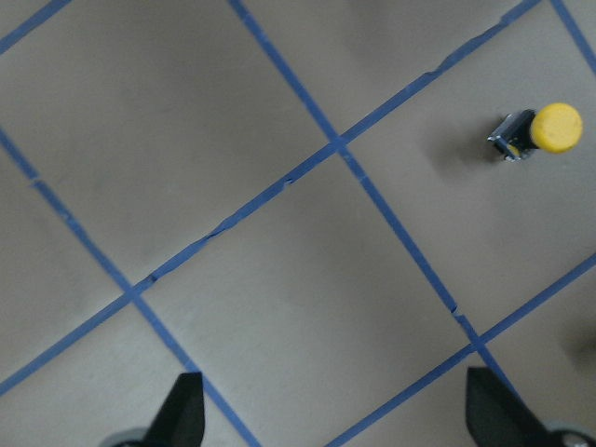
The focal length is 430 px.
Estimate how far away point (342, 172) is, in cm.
40.4
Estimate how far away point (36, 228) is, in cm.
39.4
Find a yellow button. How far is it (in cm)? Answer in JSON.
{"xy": [555, 129], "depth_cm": 33.6}
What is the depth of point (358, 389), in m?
0.43
